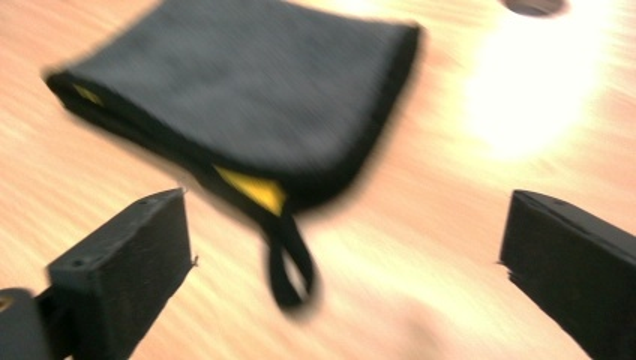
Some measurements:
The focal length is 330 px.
* **the yellow tag seen at (255, 188) z distance from camera:** 7 inches
* **relative depth the cloth seen at (248, 96) wrt point (545, 248):** 6 inches
* **more remote of point (402, 285) and point (269, 101):** point (269, 101)
* **farther from viewpoint point (150, 59) vs point (252, 287):** point (150, 59)
* **point (480, 60) observed depth:** 9 inches
* **depth at point (308, 135):** 8 inches
